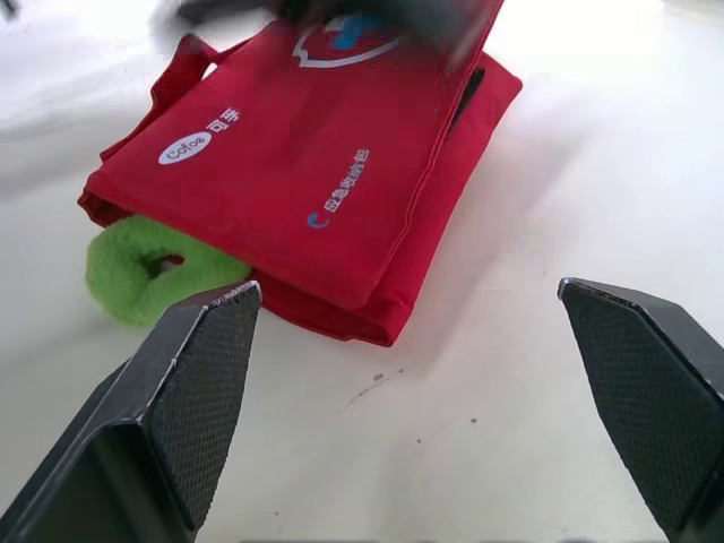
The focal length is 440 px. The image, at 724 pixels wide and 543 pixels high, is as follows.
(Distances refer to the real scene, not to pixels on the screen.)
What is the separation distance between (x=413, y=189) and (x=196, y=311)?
11.5 cm

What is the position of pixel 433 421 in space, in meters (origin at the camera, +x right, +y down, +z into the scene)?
(0.024, 0.052, 0.152)

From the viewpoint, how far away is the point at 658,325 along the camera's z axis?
7.0cm

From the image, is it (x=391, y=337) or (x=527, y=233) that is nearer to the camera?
(x=391, y=337)

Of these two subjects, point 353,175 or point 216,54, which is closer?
point 353,175

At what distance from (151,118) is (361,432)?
197mm

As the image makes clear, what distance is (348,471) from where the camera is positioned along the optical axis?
14.3 centimetres

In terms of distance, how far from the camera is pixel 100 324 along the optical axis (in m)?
0.190

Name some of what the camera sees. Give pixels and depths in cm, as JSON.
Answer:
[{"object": "pouch", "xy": [329, 170], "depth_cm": 18.6}]

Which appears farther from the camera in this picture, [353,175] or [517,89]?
[517,89]

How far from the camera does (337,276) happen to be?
0.155 meters

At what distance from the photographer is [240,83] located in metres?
0.231

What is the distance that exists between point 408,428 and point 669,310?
0.319ft

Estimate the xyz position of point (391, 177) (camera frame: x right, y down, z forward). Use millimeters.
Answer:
(11, -38, 178)

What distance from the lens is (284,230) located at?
169mm

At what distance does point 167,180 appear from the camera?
0.190 m

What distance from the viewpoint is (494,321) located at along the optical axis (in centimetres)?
17.6

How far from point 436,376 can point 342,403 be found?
0.036 meters
